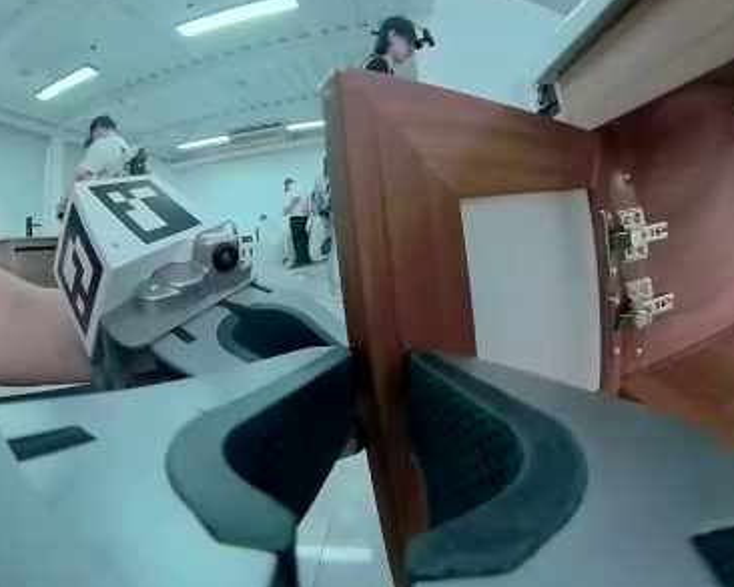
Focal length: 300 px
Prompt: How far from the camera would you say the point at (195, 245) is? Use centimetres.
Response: Somewhere near 15.7 cm.

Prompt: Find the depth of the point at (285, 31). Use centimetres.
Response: Roughly 254.1 cm from the viewpoint.

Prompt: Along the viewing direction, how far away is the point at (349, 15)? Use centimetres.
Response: The depth is 236.9 cm.

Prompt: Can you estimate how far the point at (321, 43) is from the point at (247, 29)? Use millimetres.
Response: Best guess: 898 mm.

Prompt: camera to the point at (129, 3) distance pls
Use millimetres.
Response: About 1553 mm from the camera.

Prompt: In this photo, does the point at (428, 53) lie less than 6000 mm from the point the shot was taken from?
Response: yep

